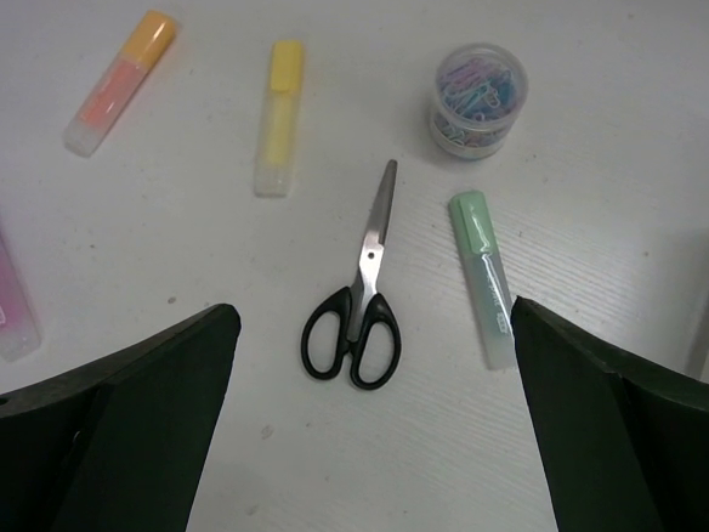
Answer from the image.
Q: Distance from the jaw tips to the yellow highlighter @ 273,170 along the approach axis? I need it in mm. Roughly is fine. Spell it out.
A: One hundred seventy-six millimetres
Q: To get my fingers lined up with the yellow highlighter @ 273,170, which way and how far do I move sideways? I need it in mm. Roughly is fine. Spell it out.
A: Left seventy-five millimetres
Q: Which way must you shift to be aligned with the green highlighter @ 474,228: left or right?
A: Right
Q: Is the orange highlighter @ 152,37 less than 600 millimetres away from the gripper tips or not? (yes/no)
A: Yes
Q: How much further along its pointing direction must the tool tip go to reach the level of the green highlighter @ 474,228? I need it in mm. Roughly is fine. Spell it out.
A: One hundred thirty-one millimetres
